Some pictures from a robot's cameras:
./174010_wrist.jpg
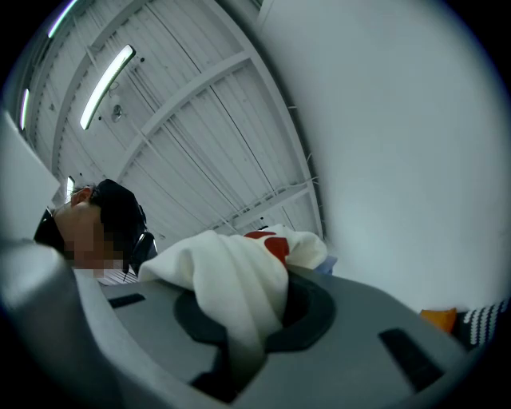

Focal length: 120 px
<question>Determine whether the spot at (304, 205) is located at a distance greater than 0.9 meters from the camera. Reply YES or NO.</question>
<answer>YES</answer>
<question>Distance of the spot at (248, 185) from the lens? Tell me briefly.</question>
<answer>I'd say 1.54 meters.</answer>
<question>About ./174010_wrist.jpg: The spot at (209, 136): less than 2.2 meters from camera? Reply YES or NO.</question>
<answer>YES</answer>
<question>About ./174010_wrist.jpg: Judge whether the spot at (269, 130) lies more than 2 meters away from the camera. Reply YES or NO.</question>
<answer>NO</answer>
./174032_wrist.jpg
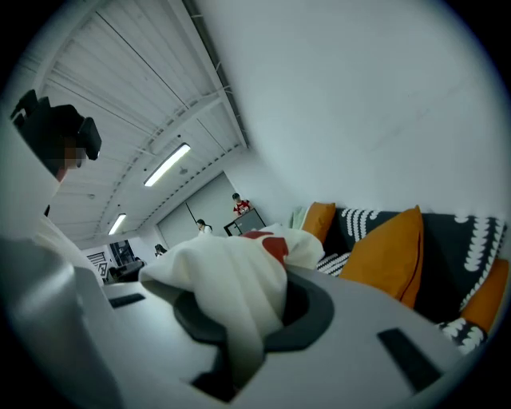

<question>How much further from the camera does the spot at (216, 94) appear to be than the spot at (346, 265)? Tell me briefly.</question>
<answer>It's 0.84 meters farther away.</answer>
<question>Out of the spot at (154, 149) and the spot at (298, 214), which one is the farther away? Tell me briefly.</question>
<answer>The farther one is the spot at (154, 149).</answer>
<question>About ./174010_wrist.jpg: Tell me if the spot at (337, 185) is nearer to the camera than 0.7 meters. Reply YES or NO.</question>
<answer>NO</answer>
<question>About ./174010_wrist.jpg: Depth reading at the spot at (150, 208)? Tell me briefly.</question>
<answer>The camera is 1.45 meters from the spot at (150, 208).</answer>
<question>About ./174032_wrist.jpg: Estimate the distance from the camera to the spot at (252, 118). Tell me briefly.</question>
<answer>Somewhere near 1.32 meters.</answer>
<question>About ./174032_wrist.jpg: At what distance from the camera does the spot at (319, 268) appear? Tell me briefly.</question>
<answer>Roughly 0.62 meters.</answer>
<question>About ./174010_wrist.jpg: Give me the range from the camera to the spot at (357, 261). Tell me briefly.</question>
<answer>Maybe 1.28 meters.</answer>
